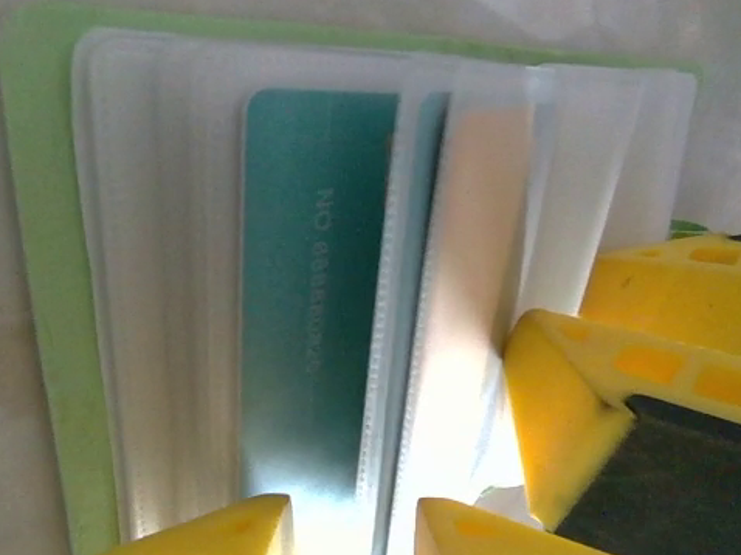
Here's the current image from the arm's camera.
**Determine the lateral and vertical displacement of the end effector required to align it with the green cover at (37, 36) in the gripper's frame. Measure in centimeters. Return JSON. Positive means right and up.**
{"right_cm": -3.5, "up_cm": 6.9}

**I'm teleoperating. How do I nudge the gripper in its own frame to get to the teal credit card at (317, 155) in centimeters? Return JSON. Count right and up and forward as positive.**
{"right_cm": -0.6, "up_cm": 5.3, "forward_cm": 1.7}

